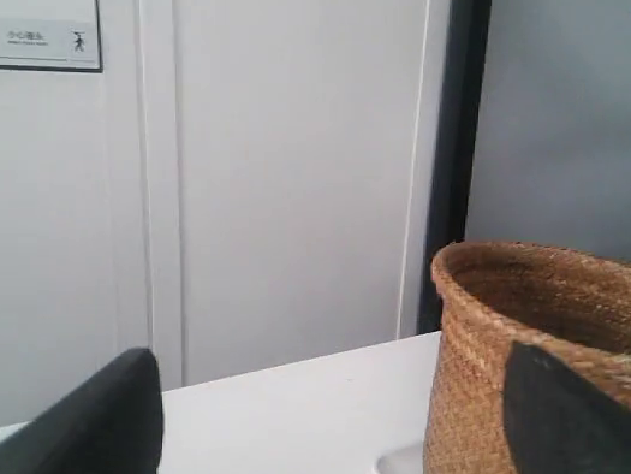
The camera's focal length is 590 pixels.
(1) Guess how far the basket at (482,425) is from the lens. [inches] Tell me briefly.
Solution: From the viewpoint of this photo, the basket at (482,425) is 17.3 inches away.
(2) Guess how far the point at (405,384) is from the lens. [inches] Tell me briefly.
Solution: From the viewpoint of this photo, the point at (405,384) is 31.7 inches away.
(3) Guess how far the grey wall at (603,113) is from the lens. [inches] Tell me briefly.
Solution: From the viewpoint of this photo, the grey wall at (603,113) is 56.4 inches away.
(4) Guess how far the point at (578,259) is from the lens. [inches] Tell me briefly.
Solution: From the viewpoint of this photo, the point at (578,259) is 23.8 inches away.
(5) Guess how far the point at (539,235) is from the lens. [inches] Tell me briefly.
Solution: From the viewpoint of this photo, the point at (539,235) is 57.7 inches away.
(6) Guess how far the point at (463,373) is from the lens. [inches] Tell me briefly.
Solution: From the viewpoint of this photo, the point at (463,373) is 17.8 inches away.
